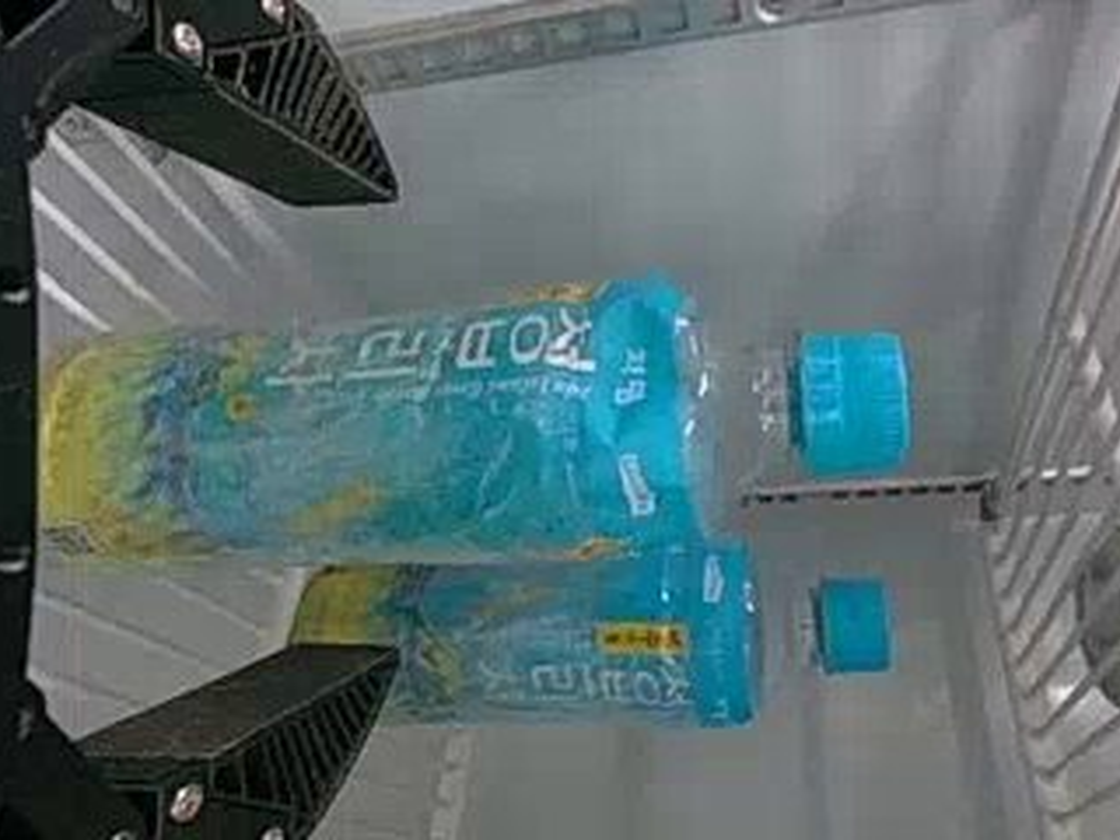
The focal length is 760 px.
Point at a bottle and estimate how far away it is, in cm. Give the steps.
Location: (628, 638)
Edge pixels: (292, 637), (887, 637)
Size in pixels = 887 - 292 = 595 px
Actual size ≈ 20.1 cm
Depth = focal length × actual size / size in pixels = 760 × 20.1 / 595 = 25.7 cm
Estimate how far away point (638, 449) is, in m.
0.150
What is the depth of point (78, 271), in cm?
20.2
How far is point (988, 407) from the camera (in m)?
0.353
